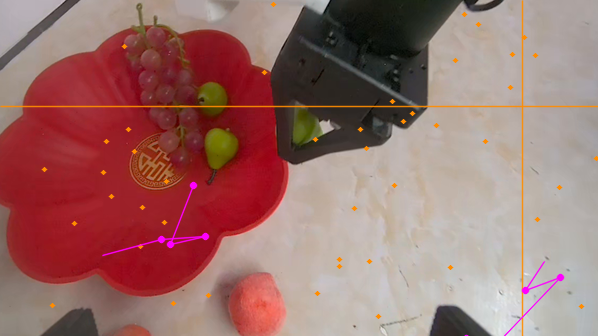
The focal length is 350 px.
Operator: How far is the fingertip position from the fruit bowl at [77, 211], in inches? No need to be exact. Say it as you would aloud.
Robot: Ten inches
